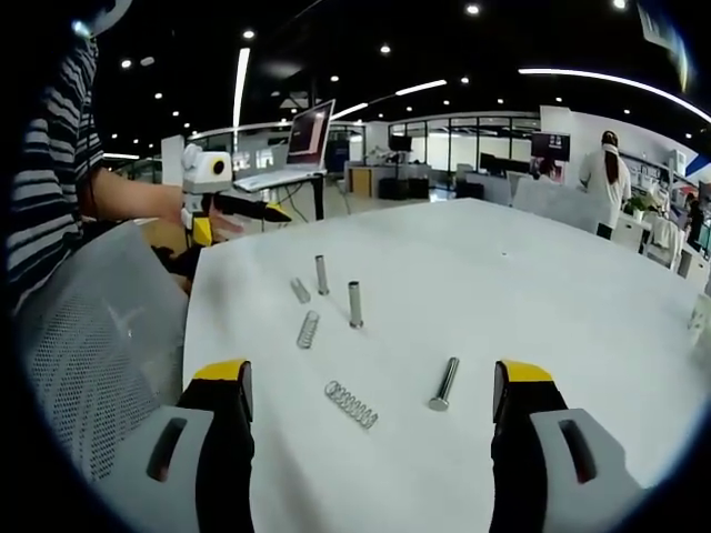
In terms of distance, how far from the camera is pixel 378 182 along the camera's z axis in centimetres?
510.1

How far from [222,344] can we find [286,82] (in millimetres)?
5101

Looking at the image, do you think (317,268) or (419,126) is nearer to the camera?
(317,268)

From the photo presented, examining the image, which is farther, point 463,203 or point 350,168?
point 350,168

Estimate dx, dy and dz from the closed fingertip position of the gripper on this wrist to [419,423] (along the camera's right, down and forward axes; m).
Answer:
(0.040, 0.067, 0.027)

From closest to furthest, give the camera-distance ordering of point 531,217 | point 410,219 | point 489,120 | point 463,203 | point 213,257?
point 213,257 < point 410,219 < point 531,217 < point 463,203 < point 489,120

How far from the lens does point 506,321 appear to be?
258mm

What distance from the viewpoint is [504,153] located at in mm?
4356

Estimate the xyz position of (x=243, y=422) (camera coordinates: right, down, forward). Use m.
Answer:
(-0.047, 0.062, 0.067)

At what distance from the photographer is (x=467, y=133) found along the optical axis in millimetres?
4782

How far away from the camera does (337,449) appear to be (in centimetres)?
13.4

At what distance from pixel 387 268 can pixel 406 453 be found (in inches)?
12.44

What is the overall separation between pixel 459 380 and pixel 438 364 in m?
0.03

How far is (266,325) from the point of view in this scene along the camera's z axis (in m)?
0.27

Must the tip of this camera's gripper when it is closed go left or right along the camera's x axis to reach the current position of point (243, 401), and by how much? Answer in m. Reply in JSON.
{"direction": "left", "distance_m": 0.056}

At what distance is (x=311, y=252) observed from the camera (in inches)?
19.40

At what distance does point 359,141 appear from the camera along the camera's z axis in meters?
5.44

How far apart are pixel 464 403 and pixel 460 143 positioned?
6160mm

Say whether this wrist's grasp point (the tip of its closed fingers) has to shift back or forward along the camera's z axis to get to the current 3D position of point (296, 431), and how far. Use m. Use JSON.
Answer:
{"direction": "forward", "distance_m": 0.021}

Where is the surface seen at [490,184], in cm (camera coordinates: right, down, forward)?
(254.6, -158.7, 409.8)

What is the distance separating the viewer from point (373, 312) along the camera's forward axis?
0.30 m

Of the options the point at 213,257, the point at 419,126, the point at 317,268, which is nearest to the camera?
the point at 317,268

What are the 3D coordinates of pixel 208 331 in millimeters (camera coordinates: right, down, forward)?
(-209, 91, 255)

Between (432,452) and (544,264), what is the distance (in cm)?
45.5

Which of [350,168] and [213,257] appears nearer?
[213,257]

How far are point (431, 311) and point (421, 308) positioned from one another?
0.01 meters

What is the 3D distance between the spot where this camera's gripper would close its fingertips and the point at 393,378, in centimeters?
9.0
